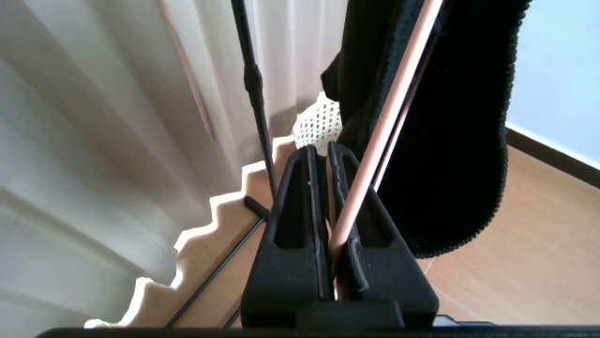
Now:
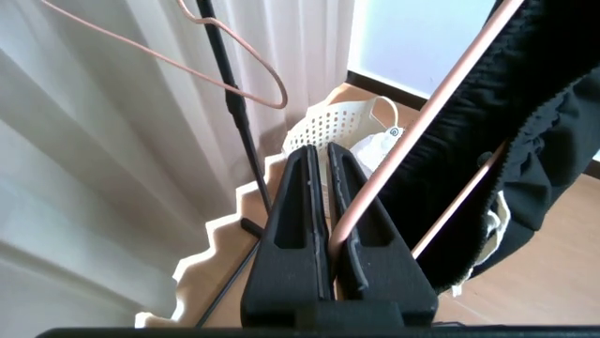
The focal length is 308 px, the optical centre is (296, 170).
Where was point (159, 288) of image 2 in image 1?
[161, 256]
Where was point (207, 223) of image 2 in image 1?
[211, 198]
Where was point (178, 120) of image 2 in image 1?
[192, 93]
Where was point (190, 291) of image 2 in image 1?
[190, 262]
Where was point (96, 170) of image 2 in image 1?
[108, 135]
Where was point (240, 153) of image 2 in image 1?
[250, 132]
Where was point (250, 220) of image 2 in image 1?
[254, 199]
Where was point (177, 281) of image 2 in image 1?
[178, 251]
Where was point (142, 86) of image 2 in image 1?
[160, 55]
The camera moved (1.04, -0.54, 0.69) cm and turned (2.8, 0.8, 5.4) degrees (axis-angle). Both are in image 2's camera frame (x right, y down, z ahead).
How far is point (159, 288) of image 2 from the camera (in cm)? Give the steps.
Match in image 1: (161, 256)
Lens distortion: small
Without the rotation = (161, 256) rotated by (-2.8, -0.8, -5.4) degrees = (163, 286)
Parallax in x = 163 - 159 = 4 px, too small to triangulate
Depth ≈ 109.4 cm
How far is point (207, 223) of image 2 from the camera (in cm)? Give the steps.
Match in image 1: (211, 198)
Lens distortion: small
Without the rotation = (211, 198) rotated by (-2.8, -0.8, -5.4) degrees = (210, 222)
Parallax in x = 210 - 207 = 3 px, too small to triangulate
Depth ≈ 132.2 cm
